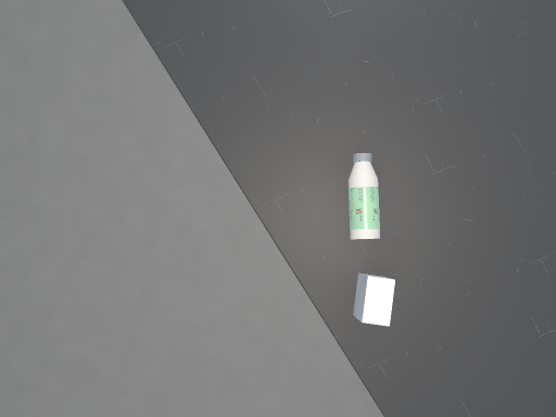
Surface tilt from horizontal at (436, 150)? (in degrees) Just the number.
0

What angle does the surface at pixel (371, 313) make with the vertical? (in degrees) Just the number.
90

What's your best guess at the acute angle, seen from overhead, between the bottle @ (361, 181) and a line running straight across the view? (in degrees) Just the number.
88

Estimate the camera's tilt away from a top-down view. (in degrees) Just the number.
4

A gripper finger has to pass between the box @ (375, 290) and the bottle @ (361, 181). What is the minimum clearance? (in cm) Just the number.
5.4

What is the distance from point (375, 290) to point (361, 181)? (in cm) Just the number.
17.2

